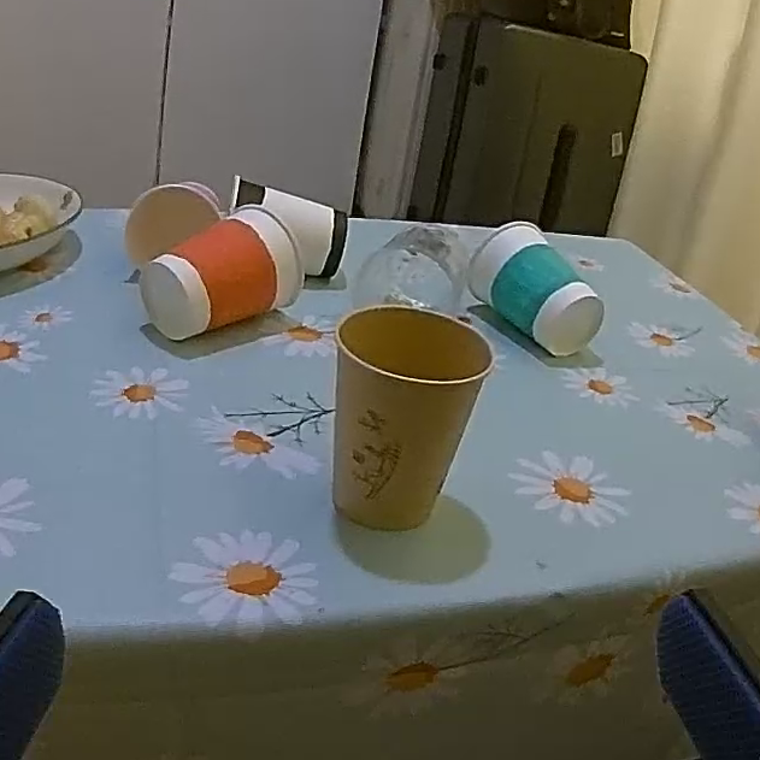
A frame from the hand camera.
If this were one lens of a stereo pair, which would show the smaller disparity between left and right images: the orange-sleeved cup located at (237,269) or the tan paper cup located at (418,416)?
The orange-sleeved cup
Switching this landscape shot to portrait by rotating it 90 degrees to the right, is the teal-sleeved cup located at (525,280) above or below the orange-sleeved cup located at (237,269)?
Below
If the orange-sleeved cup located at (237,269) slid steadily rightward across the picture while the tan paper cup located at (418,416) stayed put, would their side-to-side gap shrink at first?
Yes
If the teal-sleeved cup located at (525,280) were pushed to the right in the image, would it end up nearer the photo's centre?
No
